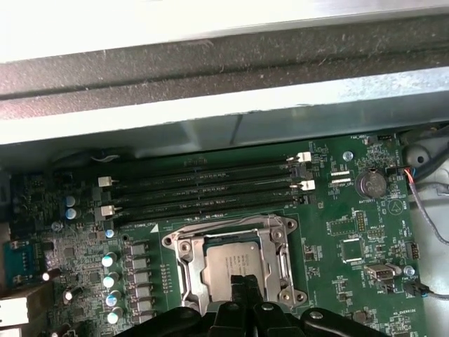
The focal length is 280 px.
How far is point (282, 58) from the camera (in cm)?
6.4
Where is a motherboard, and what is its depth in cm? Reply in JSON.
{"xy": [135, 240], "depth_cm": 20.9}
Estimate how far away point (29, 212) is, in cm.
20.8
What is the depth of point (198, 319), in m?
0.103
